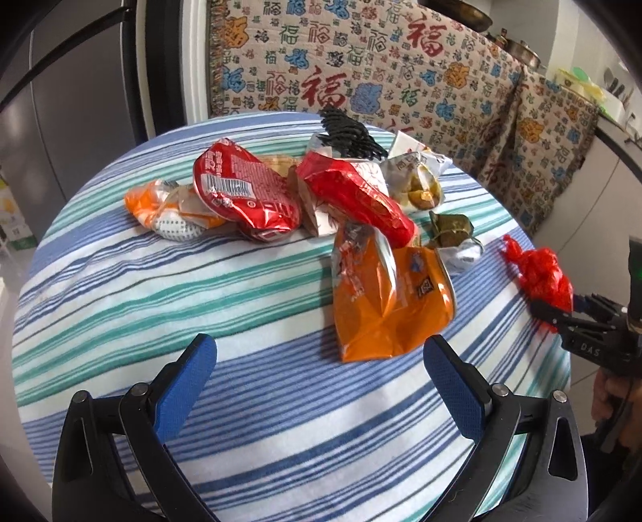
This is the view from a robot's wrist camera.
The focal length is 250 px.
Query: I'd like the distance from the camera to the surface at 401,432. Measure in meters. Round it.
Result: Maybe 0.11 meters.
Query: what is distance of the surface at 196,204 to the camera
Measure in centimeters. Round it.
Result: Approximately 16 centimeters.
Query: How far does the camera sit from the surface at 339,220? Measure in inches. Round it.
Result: Roughly 7 inches from the viewpoint.
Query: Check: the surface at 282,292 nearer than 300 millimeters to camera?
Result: yes
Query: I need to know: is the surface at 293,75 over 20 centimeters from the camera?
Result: yes
